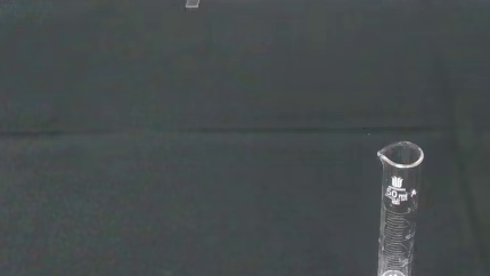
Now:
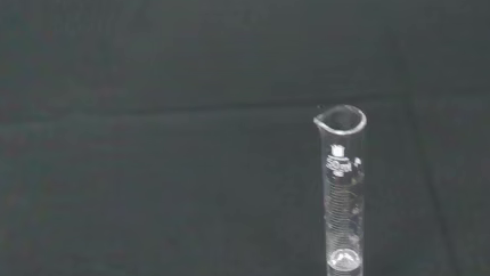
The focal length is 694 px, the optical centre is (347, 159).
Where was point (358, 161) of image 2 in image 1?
[414, 192]
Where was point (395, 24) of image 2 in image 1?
[444, 59]
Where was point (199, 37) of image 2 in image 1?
[260, 62]
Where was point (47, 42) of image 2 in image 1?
[121, 60]
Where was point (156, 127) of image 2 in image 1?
[219, 145]
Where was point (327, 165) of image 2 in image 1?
[386, 194]
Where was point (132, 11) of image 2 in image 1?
[199, 35]
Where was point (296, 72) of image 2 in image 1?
[350, 100]
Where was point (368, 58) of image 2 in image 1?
[417, 91]
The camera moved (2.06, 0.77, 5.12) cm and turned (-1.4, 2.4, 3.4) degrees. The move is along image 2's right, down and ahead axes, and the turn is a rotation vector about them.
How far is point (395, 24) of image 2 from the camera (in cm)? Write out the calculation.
In image 1: (444, 59)
Lens distortion: small
Corrected for the turn = (444, 59) rotated by (1.4, -2.4, -3.4) degrees = (408, 37)
Disparity in x = 408 - 395 = 13 px
Pixels from centre = 408 - 347 = 61 px
Depth = (focal length · move right - pixels from centre · move ahead) / disparity = (694 · 2.06 - 61 · 5.12) / 13 = (1429.64 - 312.32) / 13 = 1117.32 / 13 = 85.9 cm
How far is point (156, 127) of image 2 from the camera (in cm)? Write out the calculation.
In image 1: (219, 145)
Lens distortion: small
Corrected for the turn = (219, 145) rotated by (1.4, -2.4, -3.4) degrees = (187, 136)
Disparity in x = 187 - 156 = 31 px
Pixels from centre = 187 - 347 = -160 px
Depth = (focal length · move right - pixels from centre · move ahead) / disparity = (694 · 2.06 - (-160) · 5.12) / 31 = (1429.64 - (-819.2)) / 31 = 2248.84 / 31 = 72.5 cm
